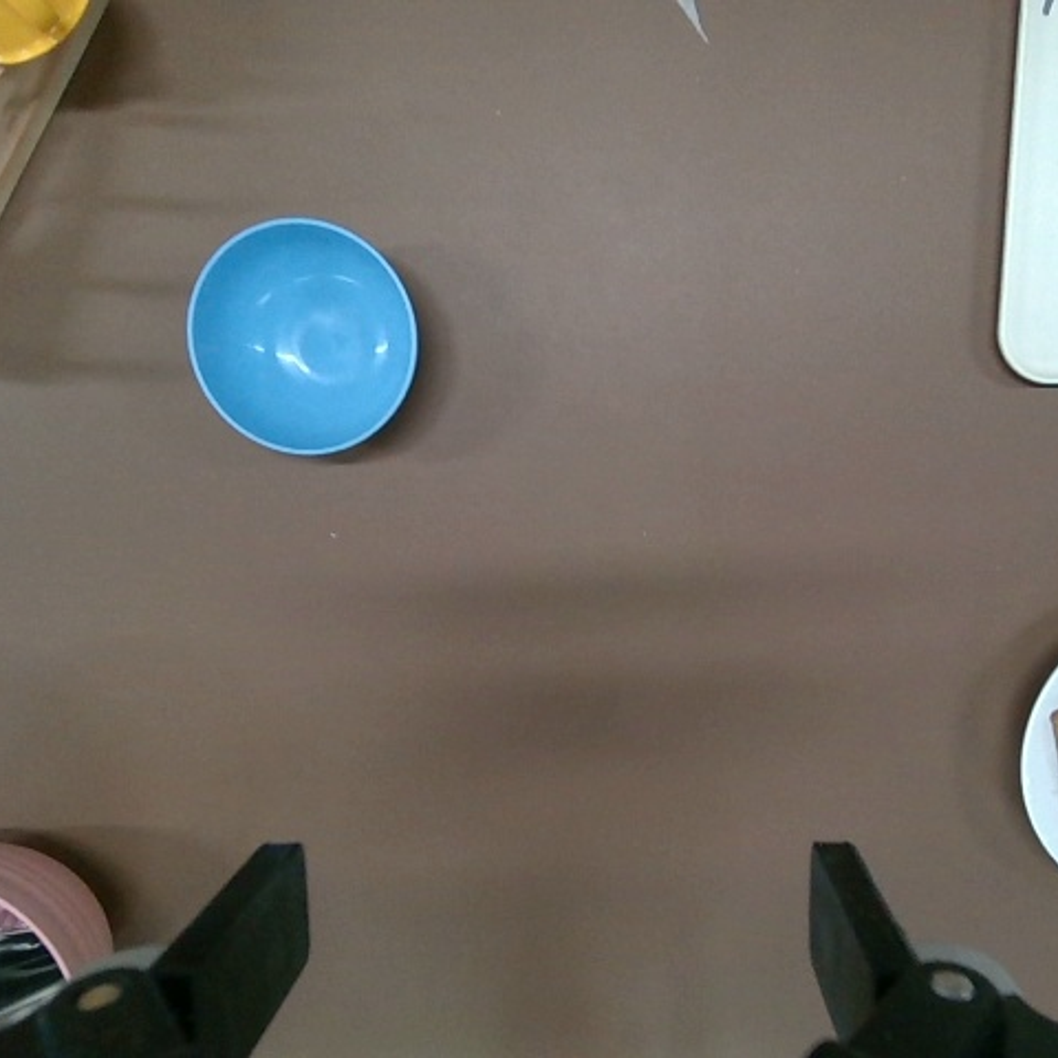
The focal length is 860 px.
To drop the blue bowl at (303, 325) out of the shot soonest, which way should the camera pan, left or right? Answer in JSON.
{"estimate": "right"}
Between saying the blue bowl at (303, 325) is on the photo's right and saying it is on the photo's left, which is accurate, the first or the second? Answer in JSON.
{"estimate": "the second"}
